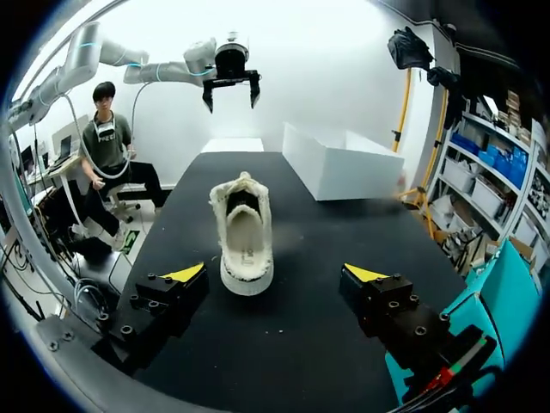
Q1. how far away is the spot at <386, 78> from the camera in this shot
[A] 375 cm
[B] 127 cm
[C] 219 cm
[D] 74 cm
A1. B

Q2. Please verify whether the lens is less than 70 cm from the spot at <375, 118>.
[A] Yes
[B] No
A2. B

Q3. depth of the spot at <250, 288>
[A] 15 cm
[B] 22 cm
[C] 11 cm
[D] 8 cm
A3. B

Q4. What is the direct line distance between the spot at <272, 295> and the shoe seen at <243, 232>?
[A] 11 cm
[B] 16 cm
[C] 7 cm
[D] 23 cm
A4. A

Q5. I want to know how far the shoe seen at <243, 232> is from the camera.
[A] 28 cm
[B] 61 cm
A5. A

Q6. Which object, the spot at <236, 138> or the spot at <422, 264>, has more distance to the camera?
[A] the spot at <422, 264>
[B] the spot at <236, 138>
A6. B

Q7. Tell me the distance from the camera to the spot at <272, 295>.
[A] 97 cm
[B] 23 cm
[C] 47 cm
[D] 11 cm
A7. B

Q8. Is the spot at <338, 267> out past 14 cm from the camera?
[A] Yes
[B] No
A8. A

